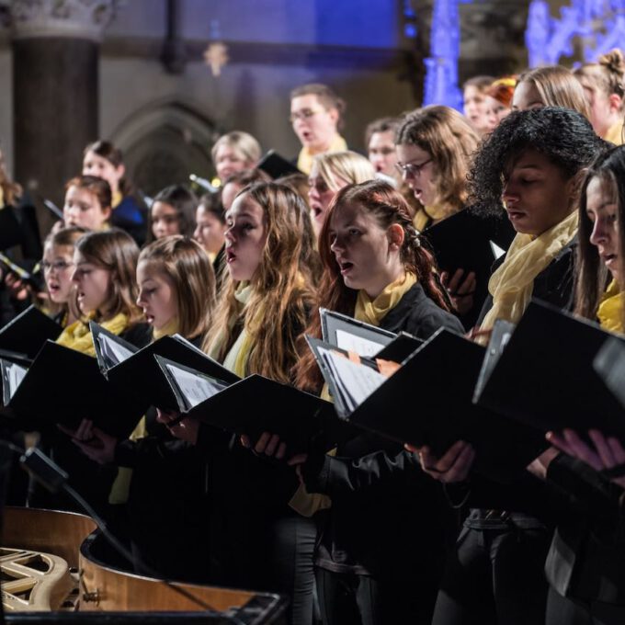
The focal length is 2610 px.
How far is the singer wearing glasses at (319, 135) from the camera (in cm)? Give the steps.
Edge pixels: (301, 85), (309, 174)
Physical span: about 38.6 cm
Span in the image = sqrt((309 - 301)^2 + (174 - 85)^2) = 89 px
Distance = focal length * physical span / span in the image = 2610 * 38.6 / 89 = 1132.0 cm
